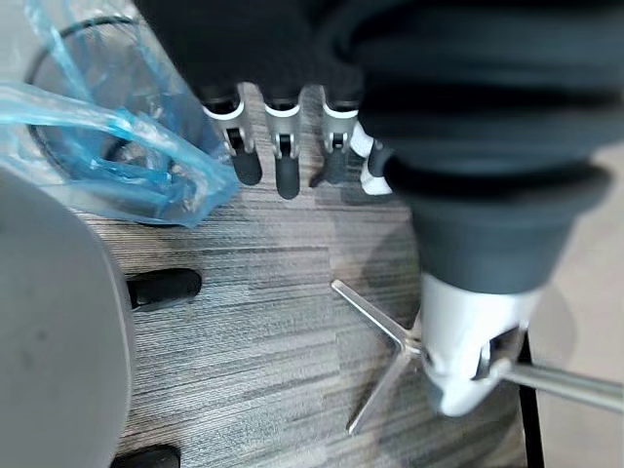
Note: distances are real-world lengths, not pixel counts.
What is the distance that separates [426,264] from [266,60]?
58mm

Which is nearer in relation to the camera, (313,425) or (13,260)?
(13,260)

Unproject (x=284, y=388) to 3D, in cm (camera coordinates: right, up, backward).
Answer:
(-8.0, -30.8, -61.3)

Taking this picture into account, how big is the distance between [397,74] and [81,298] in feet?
0.56

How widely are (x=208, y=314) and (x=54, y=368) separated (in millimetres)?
466

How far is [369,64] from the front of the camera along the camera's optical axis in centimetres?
5.2

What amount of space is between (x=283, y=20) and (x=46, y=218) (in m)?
0.16

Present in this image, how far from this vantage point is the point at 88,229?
0.17 meters

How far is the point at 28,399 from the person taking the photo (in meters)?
0.11

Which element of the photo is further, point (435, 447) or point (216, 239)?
point (435, 447)

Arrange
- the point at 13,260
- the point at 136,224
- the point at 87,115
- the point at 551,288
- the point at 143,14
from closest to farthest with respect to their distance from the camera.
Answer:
the point at 143,14 < the point at 13,260 < the point at 87,115 < the point at 136,224 < the point at 551,288

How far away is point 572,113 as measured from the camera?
4.3 centimetres

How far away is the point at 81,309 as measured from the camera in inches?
5.60

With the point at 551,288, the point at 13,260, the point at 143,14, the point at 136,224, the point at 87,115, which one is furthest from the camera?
the point at 551,288

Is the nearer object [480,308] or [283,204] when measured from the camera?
[480,308]

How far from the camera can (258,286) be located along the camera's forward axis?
2.023 ft

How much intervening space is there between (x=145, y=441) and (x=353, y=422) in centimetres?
41.2

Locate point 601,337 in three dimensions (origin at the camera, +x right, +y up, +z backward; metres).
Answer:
(0.616, -0.216, -0.652)

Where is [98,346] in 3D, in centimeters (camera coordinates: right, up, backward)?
(-11.1, -5.2, -14.5)

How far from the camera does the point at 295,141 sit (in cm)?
14.9

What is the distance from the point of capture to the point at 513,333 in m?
0.07

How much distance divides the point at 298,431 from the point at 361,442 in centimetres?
16.1

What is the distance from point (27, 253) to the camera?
12.8 centimetres
